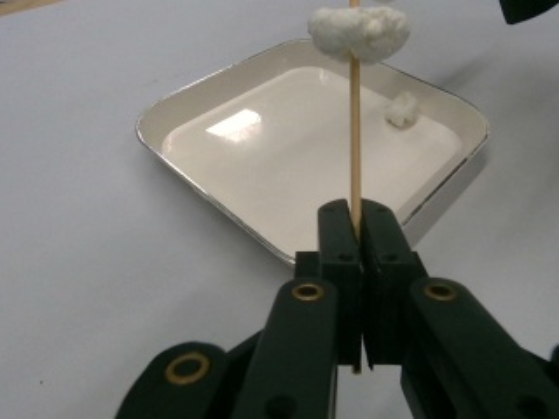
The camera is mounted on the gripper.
Looking at this photo, is the spot at x=463, y=32 or the spot at x=13, y=304 farther from where the picture was taken?
Answer: the spot at x=463, y=32
Looking at this photo, is the spot at x=392, y=182 or the spot at x=507, y=269 farther from where the picture was taken?
Answer: the spot at x=392, y=182
Looking at this photo, is the spot at x=259, y=130 or the spot at x=479, y=327 farther from where the picture was taken?
Answer: the spot at x=259, y=130
how far away is the spot at x=114, y=140 from the camera in this shot
(Unit: millimetres) A rough figure will do. Spell it out.
Answer: two hundred twenty-five millimetres
distance from the spot at x=463, y=32 to the spot at x=259, y=130 (millimetres)? A rough figure will do. Spell it out.
Answer: two hundred twenty-two millimetres
